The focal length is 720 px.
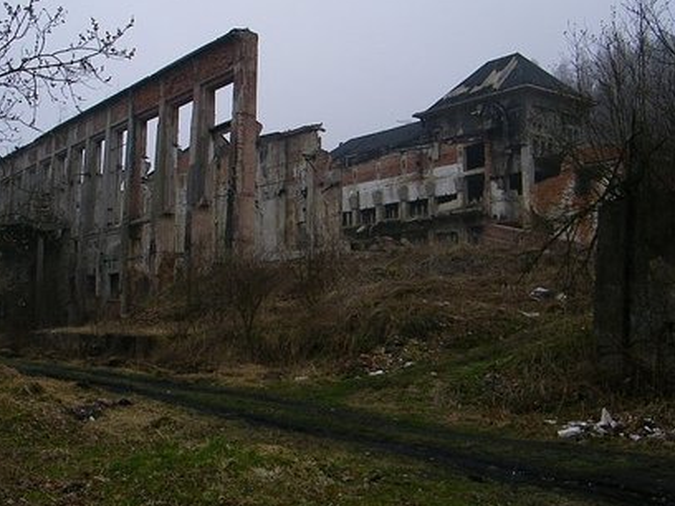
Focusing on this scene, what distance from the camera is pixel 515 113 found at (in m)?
37.6

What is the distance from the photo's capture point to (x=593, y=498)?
195 inches

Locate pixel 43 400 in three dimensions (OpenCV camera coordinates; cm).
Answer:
(-311, 156, 758)

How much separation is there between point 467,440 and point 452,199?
3164 centimetres

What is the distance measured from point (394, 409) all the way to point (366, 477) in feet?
12.5

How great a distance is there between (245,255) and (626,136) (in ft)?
36.8

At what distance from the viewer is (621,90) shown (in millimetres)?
9279

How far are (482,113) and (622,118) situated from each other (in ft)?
100

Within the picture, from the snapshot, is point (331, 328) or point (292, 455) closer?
point (292, 455)

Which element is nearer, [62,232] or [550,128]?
[550,128]

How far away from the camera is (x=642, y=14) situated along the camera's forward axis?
9.27 m

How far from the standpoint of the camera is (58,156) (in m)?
31.5

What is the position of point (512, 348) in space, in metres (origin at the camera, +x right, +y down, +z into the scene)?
(2.54, 1.38, 10.54)

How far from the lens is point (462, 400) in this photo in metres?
9.03

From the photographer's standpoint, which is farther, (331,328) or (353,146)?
(353,146)

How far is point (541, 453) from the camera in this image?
6.38 m

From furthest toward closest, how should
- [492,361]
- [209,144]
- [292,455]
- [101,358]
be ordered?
[209,144]
[101,358]
[492,361]
[292,455]

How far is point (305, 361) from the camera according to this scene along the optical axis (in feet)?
42.2

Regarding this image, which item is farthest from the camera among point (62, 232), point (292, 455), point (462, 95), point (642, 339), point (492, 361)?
point (462, 95)

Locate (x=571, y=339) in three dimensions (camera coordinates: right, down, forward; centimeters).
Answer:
(296, 110, 916)

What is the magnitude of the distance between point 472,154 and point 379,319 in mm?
26810

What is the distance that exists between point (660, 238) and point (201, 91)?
18.1 m

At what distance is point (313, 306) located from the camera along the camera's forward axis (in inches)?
566
